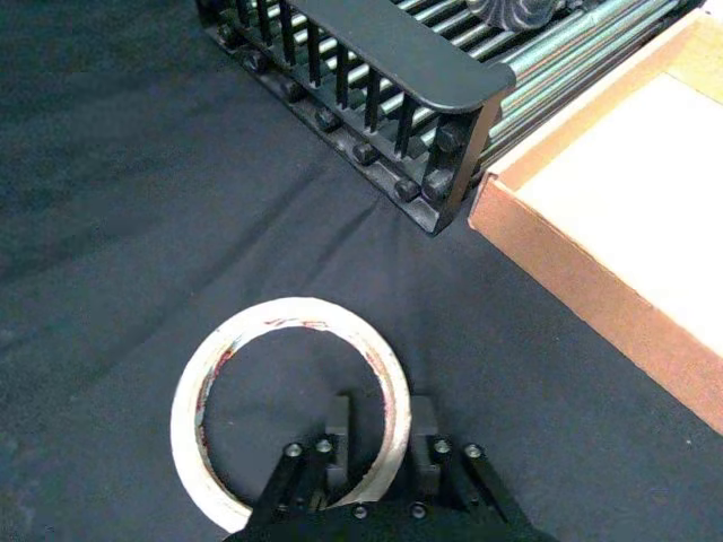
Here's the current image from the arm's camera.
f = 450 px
Of the two, the surface at column 549, row 78 and the surface at column 198, row 201, which is closest to the camera?
=> surface at column 549, row 78
Let me know the depth of the surface at column 435, row 386. I need it in centimeters.
=> 19.0
which of the surface at column 690, row 453 and the surface at column 142, row 68 does the camera see from farther away
=> surface at column 142, row 68
the depth at the surface at column 397, row 250, in centimeters?
=> 22.2
